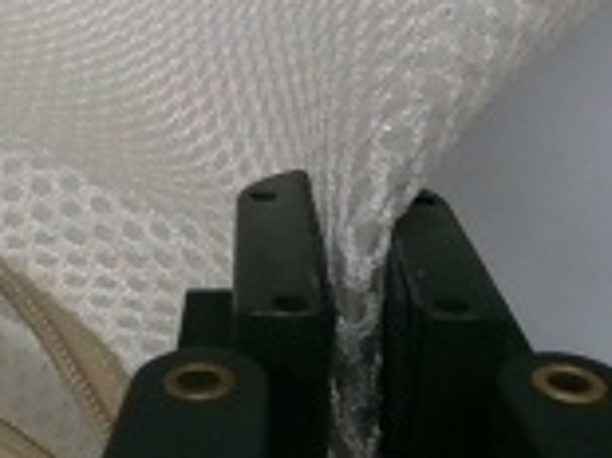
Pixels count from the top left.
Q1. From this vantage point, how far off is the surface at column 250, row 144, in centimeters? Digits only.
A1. 13.4

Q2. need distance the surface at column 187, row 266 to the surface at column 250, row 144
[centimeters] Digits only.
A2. 3.2

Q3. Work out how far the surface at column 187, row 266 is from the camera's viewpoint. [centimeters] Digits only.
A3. 10.9

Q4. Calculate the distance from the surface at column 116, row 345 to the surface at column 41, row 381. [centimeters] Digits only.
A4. 1.8

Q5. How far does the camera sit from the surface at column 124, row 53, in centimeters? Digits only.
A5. 15.9

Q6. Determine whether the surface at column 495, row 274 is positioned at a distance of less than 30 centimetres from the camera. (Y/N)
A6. Y.

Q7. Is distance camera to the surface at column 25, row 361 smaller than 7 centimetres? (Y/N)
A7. N.

